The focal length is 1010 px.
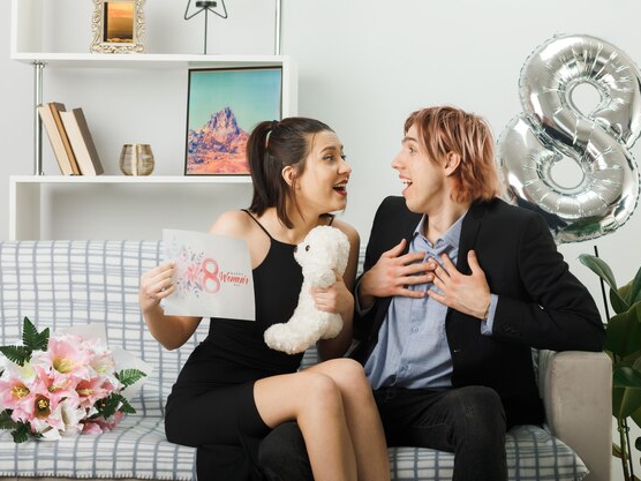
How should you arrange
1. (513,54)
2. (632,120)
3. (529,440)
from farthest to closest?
(513,54), (632,120), (529,440)

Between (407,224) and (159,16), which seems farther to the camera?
(159,16)

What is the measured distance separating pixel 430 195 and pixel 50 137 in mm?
1490

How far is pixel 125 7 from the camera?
128 inches

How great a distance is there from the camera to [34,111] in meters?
3.41

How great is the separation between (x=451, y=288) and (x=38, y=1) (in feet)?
6.29

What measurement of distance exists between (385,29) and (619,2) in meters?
0.77

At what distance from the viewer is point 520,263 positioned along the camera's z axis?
7.21ft

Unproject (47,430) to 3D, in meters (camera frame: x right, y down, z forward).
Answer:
(-0.58, 0.41, 2.18)

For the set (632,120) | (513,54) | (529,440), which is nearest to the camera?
(529,440)

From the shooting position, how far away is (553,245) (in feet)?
7.32

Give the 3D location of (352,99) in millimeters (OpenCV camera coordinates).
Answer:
(106, -469, 3376)

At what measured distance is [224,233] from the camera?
2.31 metres

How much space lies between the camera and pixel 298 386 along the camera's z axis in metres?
2.02

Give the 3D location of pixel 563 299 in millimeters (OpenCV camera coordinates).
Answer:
(520, 126, 2168)

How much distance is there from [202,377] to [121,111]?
1469 mm

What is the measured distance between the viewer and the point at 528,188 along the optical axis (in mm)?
2846

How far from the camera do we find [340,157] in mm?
2365

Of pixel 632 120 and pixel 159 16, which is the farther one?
pixel 159 16

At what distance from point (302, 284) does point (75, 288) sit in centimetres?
68

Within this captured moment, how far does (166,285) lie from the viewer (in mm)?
2084

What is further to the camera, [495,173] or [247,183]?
[247,183]

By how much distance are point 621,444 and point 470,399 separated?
999 millimetres
